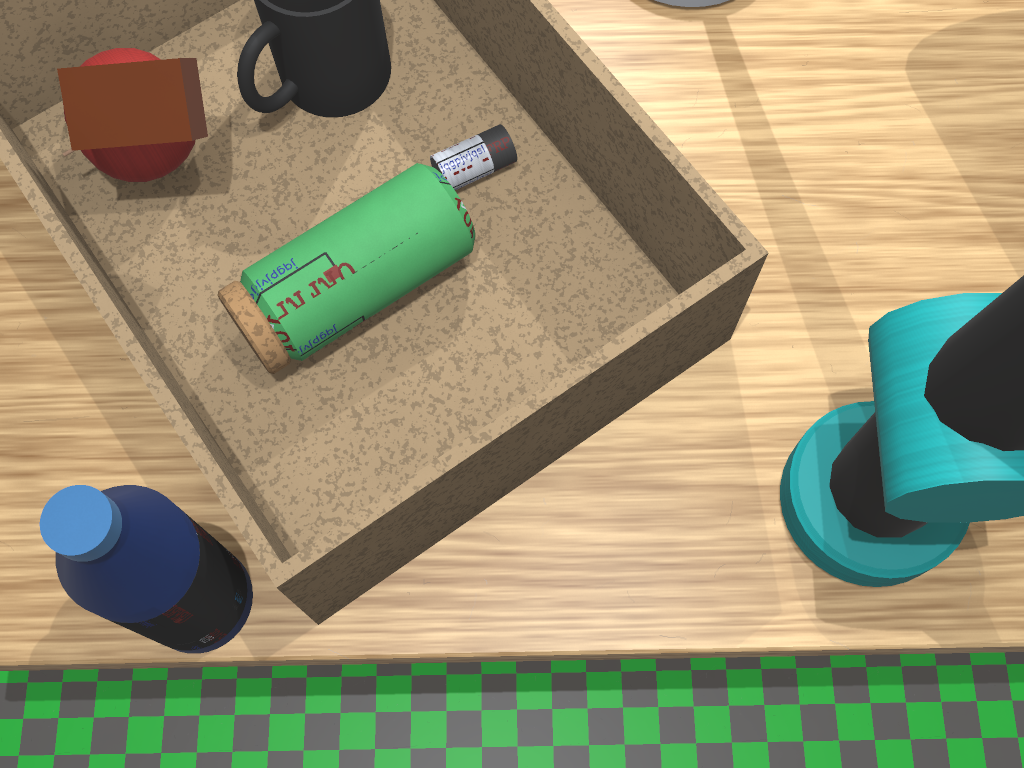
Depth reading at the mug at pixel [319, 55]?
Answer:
About 0.713 m
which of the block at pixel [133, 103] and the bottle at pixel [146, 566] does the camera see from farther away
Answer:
The block
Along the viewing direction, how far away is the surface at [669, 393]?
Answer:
About 0.712 m
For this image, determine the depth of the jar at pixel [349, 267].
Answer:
About 0.673 m
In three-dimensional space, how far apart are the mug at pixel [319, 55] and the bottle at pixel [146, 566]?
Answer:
About 0.342 m
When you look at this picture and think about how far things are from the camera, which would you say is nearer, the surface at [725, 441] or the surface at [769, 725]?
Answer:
The surface at [725, 441]
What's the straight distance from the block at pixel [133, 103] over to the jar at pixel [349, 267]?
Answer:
About 0.149 m
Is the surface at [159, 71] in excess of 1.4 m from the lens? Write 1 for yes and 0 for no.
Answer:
0
